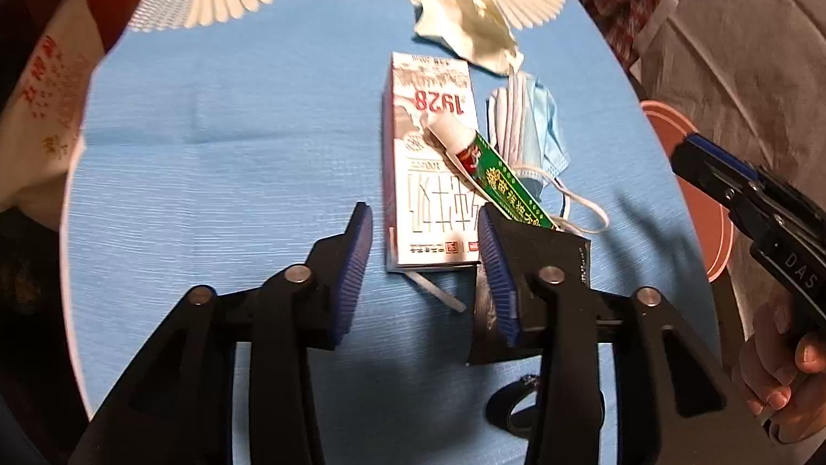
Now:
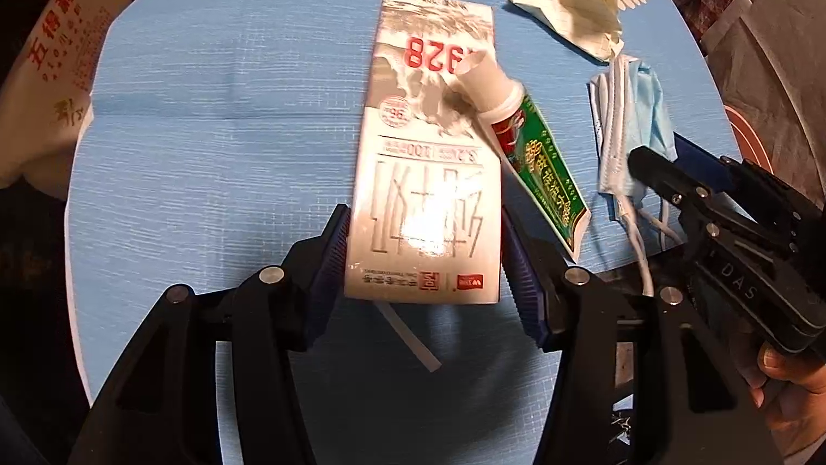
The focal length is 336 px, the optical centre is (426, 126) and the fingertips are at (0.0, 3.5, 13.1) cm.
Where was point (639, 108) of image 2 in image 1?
[536, 118]
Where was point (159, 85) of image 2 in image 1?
[138, 119]
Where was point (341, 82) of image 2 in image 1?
[278, 109]
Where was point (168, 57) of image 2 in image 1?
[143, 97]
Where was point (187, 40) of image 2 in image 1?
[157, 83]
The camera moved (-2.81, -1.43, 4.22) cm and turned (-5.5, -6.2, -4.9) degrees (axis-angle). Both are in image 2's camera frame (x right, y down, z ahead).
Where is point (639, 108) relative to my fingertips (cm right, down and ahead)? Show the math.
In image 1: (536, 118)
Lens distortion: too large to triangulate
Estimated depth: about 16.5 cm
Right of the camera: about 12.3 cm
Down from the camera: about -1.0 cm
Offset = (right, down, depth) - fingertips = (12.3, -1.0, 16.5) - (0.0, 3.5, 13.1) = (12.3, -4.5, 3.4) cm
Would the fingertips close on that exact spot? no
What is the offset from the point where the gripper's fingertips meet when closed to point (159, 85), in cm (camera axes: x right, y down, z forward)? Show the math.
In image 1: (138, 119)
Lens distortion: too large to triangulate
Estimated depth: about 13.1 cm
Right of the camera: about -13.7 cm
Down from the camera: about -2.1 cm
Offset = (right, down, depth) - fingertips = (-13.7, -2.1, 13.1) - (0.0, 3.5, 13.1) = (-13.7, -5.6, 0.0) cm
Would the fingertips close on that exact spot? no
